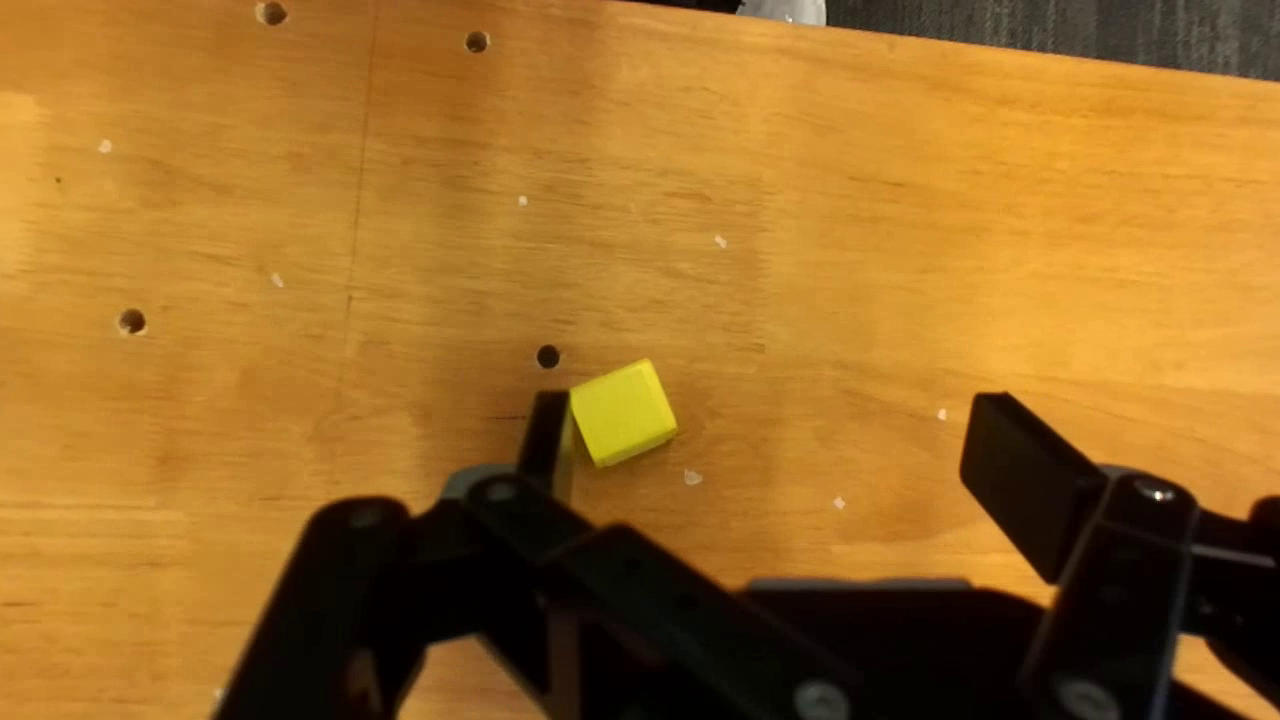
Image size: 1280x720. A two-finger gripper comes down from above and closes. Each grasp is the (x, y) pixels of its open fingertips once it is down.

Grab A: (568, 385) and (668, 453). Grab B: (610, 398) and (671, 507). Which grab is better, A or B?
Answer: A

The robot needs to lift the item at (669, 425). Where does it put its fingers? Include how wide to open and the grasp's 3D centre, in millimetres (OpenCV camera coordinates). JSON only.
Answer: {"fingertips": [[554, 434], [683, 385]], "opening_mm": 55, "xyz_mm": [-10, 19, 293]}

